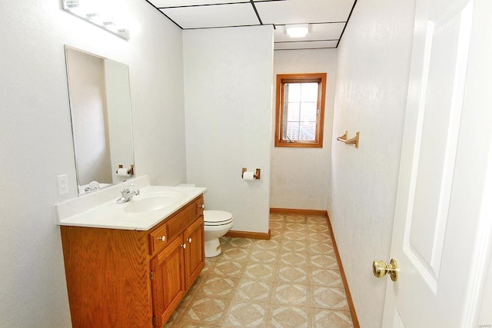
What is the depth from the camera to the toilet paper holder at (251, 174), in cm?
320.1
